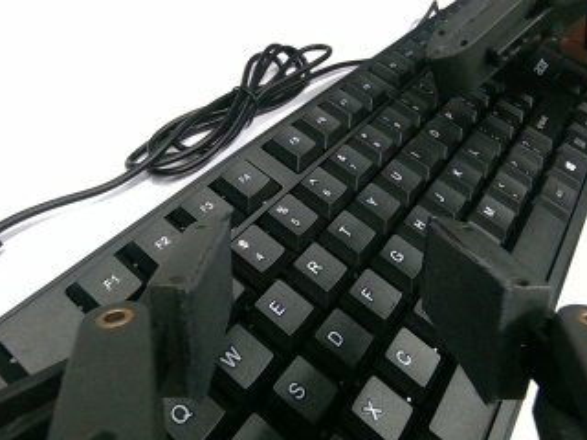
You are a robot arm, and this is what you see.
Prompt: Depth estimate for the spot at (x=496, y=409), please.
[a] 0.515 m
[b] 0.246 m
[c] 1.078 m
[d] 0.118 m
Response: d

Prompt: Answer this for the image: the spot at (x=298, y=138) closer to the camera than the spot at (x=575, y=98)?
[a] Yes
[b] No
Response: a

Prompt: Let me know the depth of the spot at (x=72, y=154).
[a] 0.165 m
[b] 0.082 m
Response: a

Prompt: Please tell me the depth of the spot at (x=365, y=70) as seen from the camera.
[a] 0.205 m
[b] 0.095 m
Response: a

